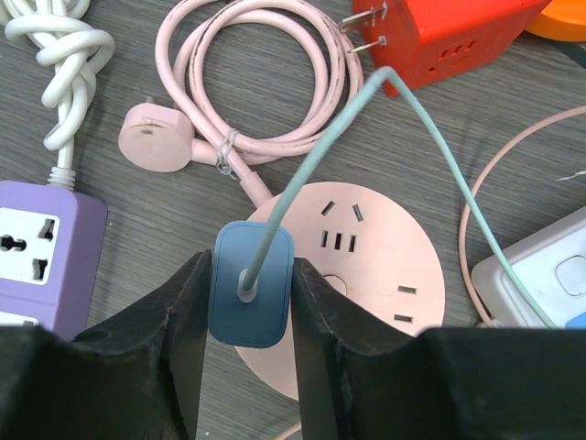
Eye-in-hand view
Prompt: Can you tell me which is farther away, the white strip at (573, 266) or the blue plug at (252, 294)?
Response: the white strip

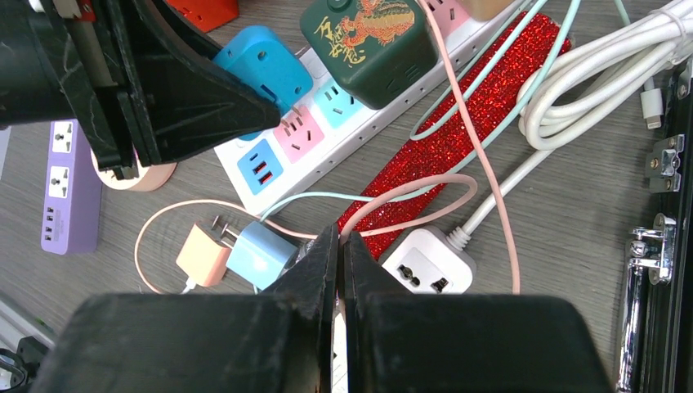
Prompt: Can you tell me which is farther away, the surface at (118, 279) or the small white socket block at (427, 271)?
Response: the surface at (118, 279)

